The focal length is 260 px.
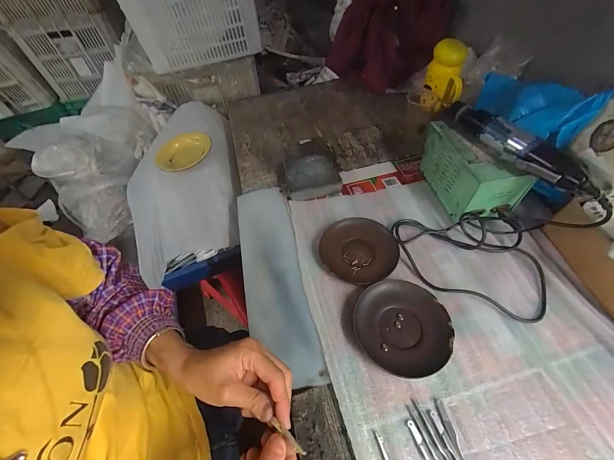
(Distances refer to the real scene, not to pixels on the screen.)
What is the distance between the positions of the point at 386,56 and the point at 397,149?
15.62 inches

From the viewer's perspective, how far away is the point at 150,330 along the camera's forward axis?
30.5 centimetres

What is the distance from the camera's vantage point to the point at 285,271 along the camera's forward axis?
1.297 ft

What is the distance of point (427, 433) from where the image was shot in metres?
0.272

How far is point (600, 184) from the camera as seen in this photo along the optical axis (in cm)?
35.3

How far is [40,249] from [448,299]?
45.5 centimetres

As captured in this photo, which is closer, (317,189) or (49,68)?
(317,189)

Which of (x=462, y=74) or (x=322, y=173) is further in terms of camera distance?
(x=462, y=74)

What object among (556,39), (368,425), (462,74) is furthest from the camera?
(462,74)

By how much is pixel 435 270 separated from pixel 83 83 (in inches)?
70.46

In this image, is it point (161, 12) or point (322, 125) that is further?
point (161, 12)

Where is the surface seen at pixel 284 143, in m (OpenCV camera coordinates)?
(-0.054, -0.203, 0.615)

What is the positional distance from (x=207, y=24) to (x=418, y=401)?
1130 millimetres

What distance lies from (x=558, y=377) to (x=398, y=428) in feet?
0.626

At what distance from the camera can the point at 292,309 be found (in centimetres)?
36.1

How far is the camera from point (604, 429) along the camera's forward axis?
10.39 inches

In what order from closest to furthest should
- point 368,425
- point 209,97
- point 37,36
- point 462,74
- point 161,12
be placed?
point 368,425, point 462,74, point 161,12, point 209,97, point 37,36

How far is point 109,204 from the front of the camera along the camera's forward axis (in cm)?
86.0

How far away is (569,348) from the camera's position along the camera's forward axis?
12.30 inches

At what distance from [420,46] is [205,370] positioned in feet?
3.434

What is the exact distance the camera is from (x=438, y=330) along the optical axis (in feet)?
1.056

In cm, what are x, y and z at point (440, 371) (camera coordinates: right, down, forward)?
(15.5, 16.5, 30.7)

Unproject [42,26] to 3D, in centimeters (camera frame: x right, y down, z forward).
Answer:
(-116.0, -89.6, 115.6)
